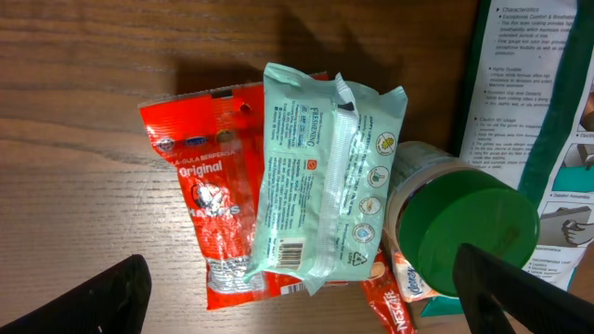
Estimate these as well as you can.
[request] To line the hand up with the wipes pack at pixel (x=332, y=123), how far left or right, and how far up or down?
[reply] The move is 2.0 centimeters right and 2.4 centimeters up.
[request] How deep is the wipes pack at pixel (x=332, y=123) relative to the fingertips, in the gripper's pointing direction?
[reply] About 8.5 centimeters, forward only.
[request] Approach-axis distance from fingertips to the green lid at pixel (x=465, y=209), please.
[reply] Approximately 5.2 centimeters.
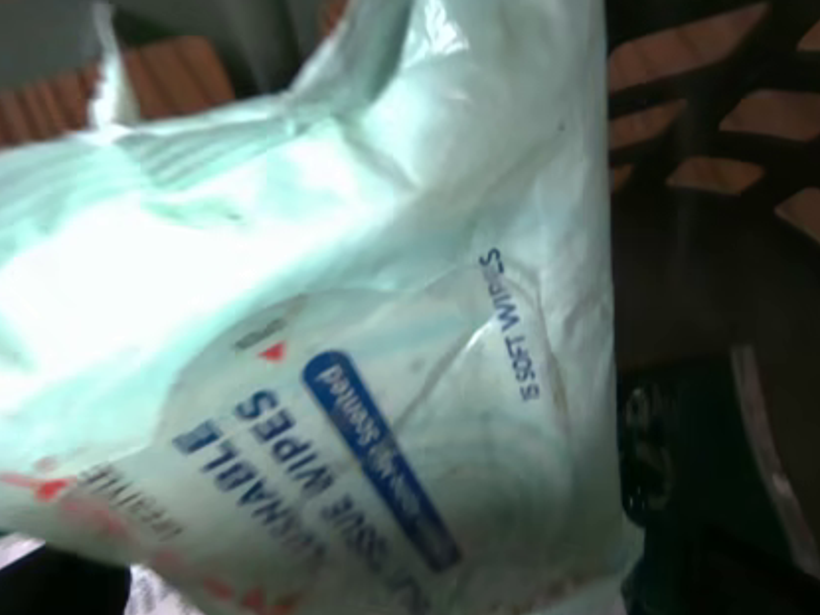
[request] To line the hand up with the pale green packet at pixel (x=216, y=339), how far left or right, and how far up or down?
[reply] The move is 1.5 centimeters left and 4.6 centimeters up.
